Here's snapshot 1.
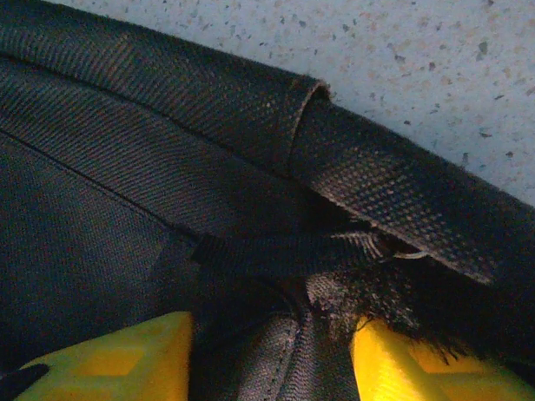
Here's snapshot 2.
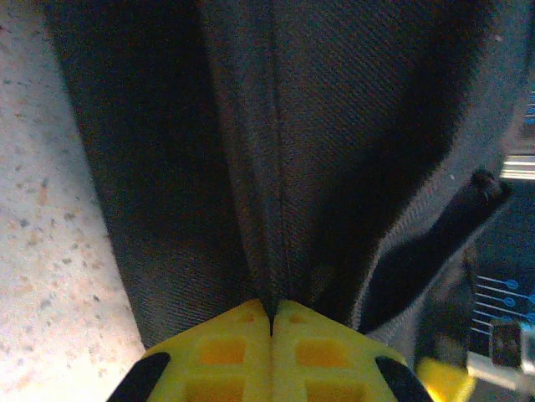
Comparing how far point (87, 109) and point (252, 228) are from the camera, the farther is point (87, 109).
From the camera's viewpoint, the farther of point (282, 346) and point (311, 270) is point (311, 270).
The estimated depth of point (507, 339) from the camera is 11.6 inches.
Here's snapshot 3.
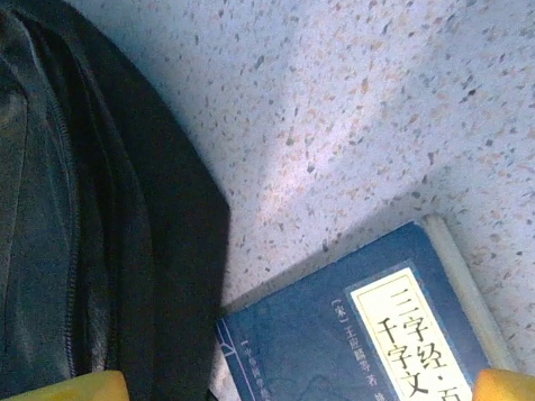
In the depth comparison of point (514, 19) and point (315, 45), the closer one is point (514, 19).
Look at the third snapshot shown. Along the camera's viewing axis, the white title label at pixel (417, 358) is 6.2 inches out.
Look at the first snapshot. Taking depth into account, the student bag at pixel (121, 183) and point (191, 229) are 1.2 inches apart.
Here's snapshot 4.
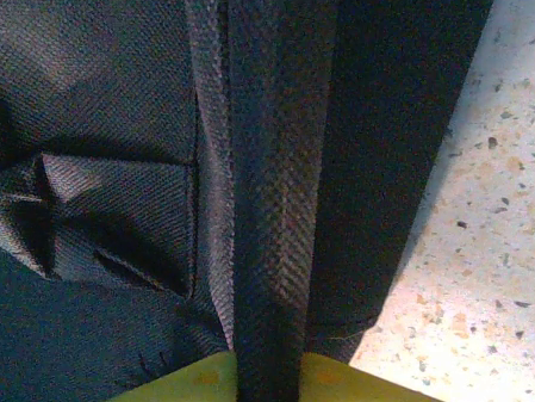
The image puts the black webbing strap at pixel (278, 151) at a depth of 2.5 inches.
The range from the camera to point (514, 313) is 4.0 inches.
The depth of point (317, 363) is 3.3 inches.
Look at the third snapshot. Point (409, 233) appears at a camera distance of 6.1 inches.
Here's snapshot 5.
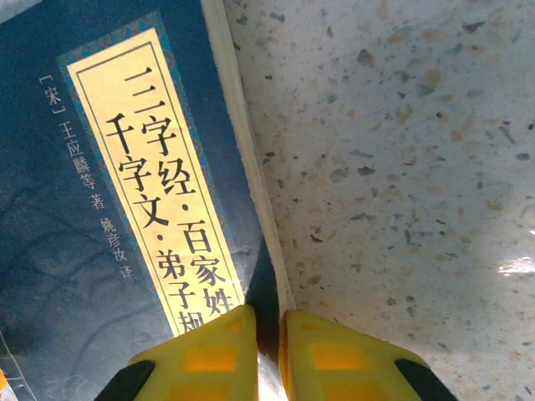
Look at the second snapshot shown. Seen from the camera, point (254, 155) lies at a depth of 3.2 inches.
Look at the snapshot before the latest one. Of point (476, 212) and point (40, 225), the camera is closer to point (476, 212).
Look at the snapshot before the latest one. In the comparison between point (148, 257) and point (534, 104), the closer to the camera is point (534, 104).
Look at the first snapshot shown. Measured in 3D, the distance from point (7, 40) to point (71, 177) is 1.9 inches.
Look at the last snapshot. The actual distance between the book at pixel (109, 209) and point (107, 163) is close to 0.5 inches.
